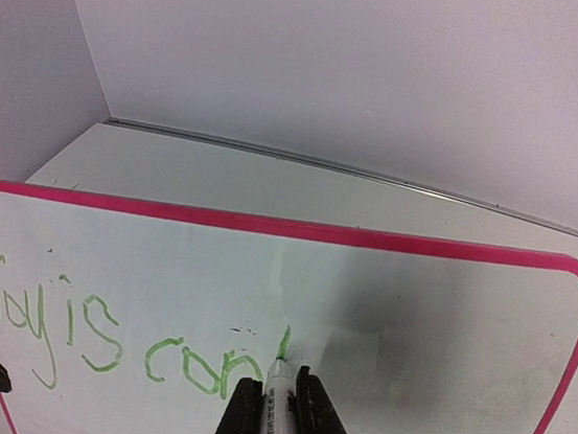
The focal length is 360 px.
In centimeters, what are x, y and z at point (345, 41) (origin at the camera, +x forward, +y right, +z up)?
(44.7, 7.8, 23.8)

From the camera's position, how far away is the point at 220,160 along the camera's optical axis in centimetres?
58.8

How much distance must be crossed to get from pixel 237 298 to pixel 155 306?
4.0cm

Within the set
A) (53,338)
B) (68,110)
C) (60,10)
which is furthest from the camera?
(68,110)

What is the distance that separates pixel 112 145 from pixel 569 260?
0.732 m

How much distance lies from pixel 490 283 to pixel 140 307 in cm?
14.7

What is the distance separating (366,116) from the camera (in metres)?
0.513

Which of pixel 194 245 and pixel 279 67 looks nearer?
pixel 194 245

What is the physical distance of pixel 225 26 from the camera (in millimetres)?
506

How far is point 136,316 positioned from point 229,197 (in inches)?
14.89

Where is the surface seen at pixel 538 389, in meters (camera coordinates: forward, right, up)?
(0.122, 0.112, -0.077)

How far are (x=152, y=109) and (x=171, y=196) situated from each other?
29.4 cm

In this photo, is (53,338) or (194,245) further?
(53,338)

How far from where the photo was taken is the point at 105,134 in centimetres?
69.5

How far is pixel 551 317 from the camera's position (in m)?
0.117

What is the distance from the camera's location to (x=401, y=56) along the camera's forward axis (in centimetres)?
42.7

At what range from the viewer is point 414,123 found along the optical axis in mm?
484

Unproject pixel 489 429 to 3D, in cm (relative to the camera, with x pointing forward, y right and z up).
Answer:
(13.0, 9.4, -9.8)

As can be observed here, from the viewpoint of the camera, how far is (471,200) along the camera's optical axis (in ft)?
1.659

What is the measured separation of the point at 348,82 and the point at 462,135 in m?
0.179

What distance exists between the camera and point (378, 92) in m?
0.478

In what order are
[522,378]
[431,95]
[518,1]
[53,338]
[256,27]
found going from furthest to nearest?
[256,27] > [431,95] > [518,1] > [53,338] > [522,378]

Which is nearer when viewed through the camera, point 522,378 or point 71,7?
point 522,378
